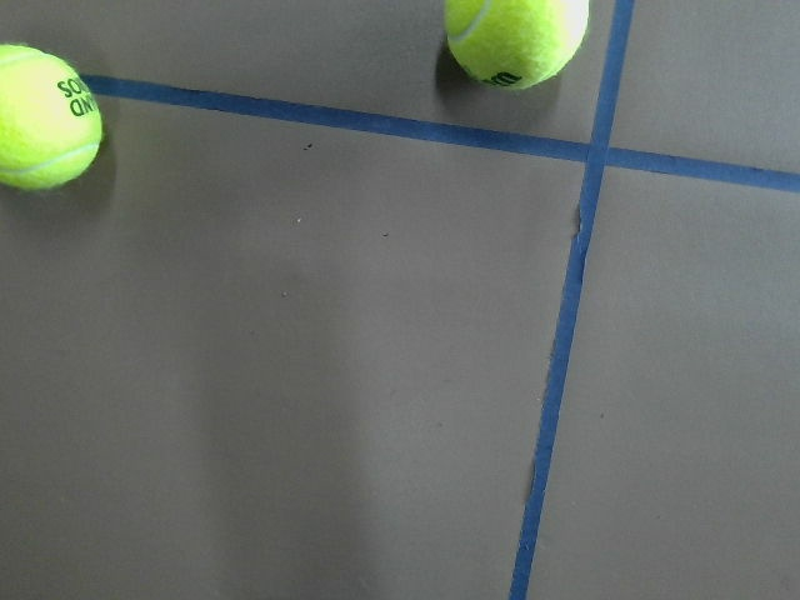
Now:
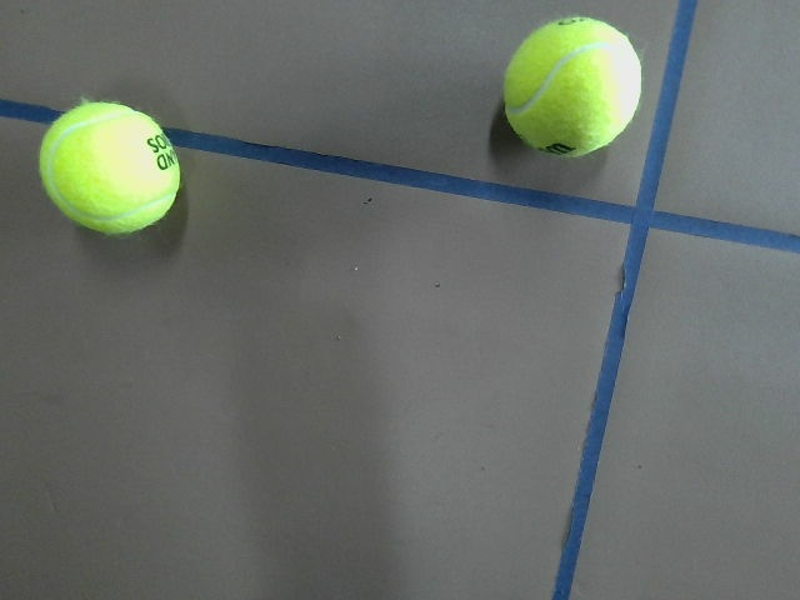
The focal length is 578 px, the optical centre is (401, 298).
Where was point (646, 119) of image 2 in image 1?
[598, 48]
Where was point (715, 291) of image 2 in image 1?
[674, 230]
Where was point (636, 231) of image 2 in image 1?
[592, 170]
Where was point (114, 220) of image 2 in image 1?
[27, 172]
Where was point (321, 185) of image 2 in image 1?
[258, 132]
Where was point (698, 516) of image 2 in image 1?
[662, 463]
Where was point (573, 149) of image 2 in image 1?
[519, 78]
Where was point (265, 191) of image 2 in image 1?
[197, 140]
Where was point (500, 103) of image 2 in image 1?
[443, 35]
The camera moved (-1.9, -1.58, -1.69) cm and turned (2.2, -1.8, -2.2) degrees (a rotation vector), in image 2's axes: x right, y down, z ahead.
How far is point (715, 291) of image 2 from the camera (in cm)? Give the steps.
Match in image 1: (674, 230)
Lens distortion: small
Without the rotation = (674, 230) rotated by (-2.2, 1.8, 2.2) degrees = (698, 263)
Disparity in y = 263 - 291 = -28 px
Pixels from centre = 263 - 298 = -35 px
Depth = (focal length · move down - pixels from centre · move ahead) / disparity = (578 · (-1.58) - (-35) · (-1.69)) / (-28) = (-913.24 - 59.15) / (-28) = -972.39 / (-28) = 34.7 cm
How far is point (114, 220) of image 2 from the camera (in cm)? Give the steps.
Match in image 1: (27, 172)
Lens distortion: small
Without the rotation = (27, 172) rotated by (-2.2, 1.8, 2.2) degrees = (60, 184)
Disparity in x = 60 - 114 = -54 px
Pixels from centre = 60 - 401 = -341 px
Depth = (focal length · move right - pixels from centre · move ahead) / disparity = (578 · (-1.9) - (-341) · (-1.69)) / (-54) = (-1098.2 - 576.29) / (-54) = -1674.49 / (-54) = 31.0 cm
